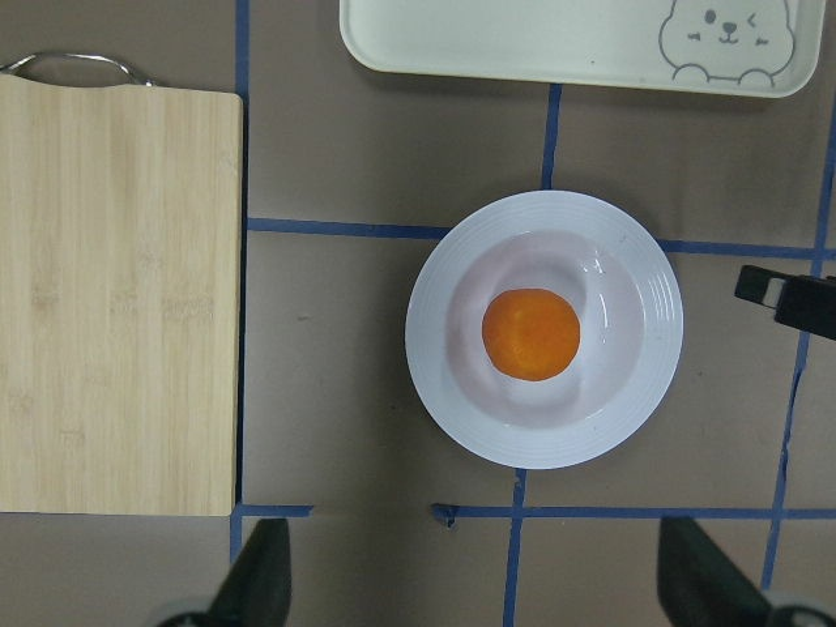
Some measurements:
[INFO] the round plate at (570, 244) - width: 22.1 centimetres
